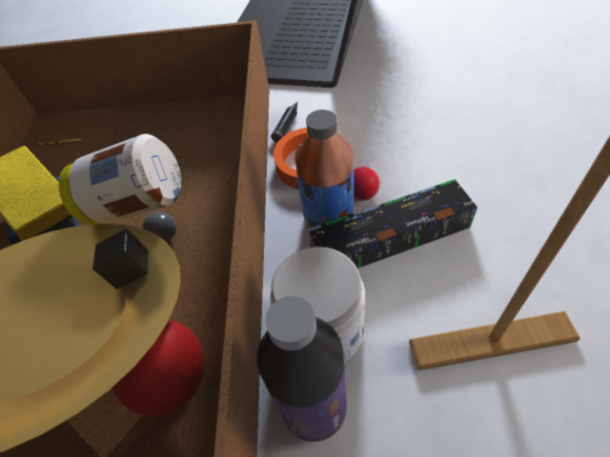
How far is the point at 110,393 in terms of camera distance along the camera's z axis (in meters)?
0.417

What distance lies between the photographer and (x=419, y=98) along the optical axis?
0.678m

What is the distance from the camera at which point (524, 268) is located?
487 mm

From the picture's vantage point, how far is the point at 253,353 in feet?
1.364

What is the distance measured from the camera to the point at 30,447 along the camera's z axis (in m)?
0.418

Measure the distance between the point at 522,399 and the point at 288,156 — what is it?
0.409 m

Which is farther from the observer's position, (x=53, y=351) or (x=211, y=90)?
(x=211, y=90)

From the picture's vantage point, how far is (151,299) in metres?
0.397

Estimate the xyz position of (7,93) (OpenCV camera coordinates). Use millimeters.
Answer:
(-455, -206, 672)

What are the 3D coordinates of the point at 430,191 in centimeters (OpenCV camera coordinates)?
(14.6, -4.3, 51.2)

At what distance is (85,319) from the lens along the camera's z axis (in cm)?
39.8

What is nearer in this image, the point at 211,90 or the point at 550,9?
the point at 211,90

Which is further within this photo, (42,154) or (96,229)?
(42,154)

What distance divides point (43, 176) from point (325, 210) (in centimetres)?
35.6

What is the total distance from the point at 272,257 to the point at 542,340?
0.973 feet

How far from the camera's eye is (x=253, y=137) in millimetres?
514

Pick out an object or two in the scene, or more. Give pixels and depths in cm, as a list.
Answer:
- jar (120, 181): 43.5 cm
- box (397, 224): 48.9 cm
- bottle (324, 170): 44.6 cm

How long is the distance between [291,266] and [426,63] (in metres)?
0.501
